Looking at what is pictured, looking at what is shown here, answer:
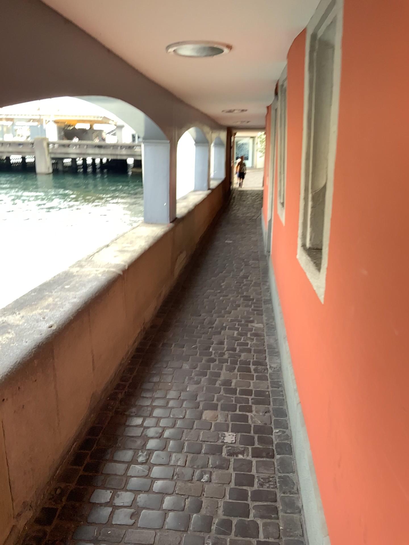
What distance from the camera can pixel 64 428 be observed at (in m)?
2.13

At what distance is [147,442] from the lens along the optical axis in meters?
2.33

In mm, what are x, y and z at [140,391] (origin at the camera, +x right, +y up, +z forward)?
(-386, -768, 2793)

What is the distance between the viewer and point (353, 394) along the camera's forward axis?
3.86 ft

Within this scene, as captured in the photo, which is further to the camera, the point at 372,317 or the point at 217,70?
the point at 217,70

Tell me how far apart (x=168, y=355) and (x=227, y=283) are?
176cm

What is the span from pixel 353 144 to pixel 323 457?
3.49 ft

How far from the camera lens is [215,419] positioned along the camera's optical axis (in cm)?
253

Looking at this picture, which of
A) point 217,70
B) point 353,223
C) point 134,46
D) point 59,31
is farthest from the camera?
point 217,70

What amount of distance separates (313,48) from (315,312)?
1.27 metres

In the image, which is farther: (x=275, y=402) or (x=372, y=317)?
(x=275, y=402)

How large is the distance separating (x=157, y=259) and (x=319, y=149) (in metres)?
2.30

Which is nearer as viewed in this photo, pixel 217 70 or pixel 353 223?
pixel 353 223

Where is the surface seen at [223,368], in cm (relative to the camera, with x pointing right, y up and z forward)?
(14, -70, 312)

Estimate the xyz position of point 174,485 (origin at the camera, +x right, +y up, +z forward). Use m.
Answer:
(-0.13, -0.98, 2.04)

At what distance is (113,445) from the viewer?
2.31 metres

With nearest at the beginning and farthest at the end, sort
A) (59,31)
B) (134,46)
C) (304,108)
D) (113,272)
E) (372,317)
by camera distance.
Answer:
(372,317)
(59,31)
(304,108)
(134,46)
(113,272)

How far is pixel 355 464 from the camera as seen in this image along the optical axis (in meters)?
1.13

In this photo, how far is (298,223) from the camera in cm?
256

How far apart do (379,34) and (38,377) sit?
1.71 metres

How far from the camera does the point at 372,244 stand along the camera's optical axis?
103cm

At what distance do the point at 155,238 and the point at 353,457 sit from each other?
3187mm

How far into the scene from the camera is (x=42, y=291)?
2.56 m
